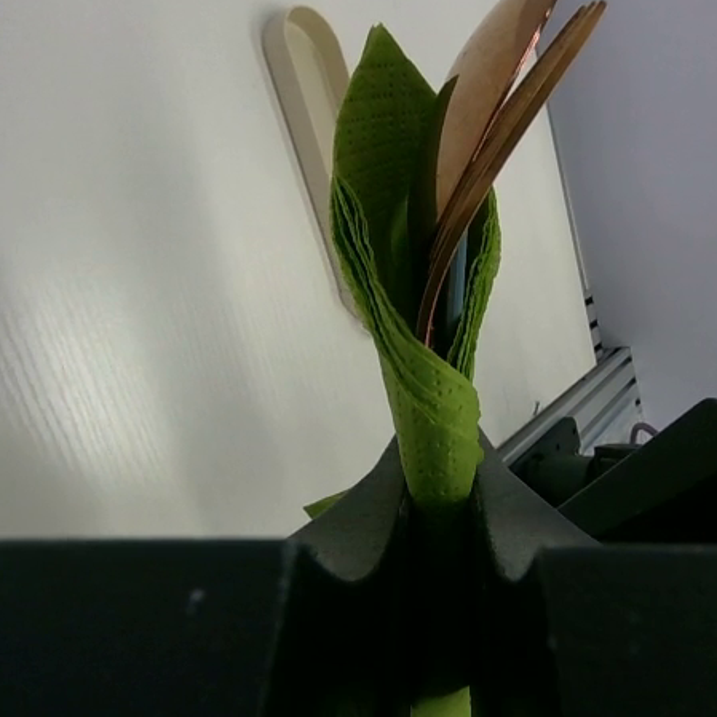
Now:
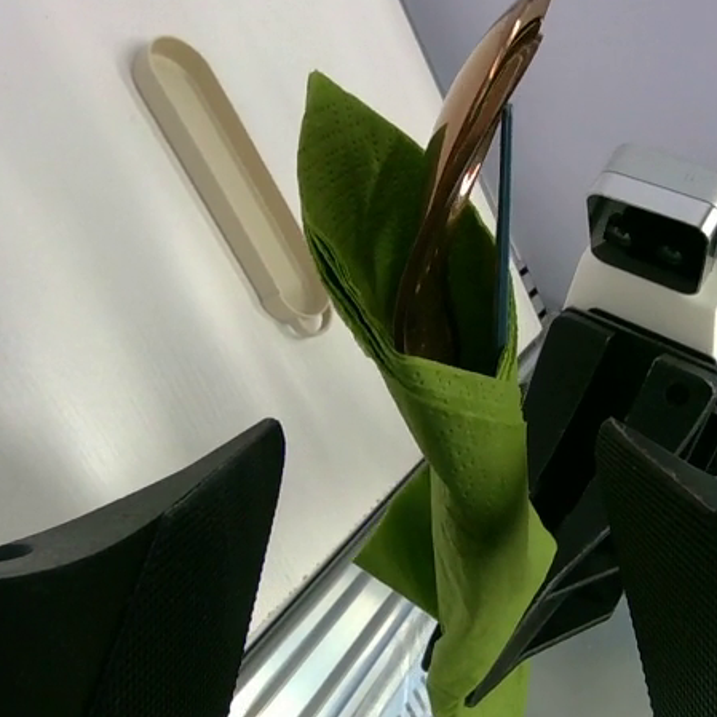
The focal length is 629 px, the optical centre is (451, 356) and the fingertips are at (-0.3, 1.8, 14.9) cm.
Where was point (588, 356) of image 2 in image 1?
[701, 470]
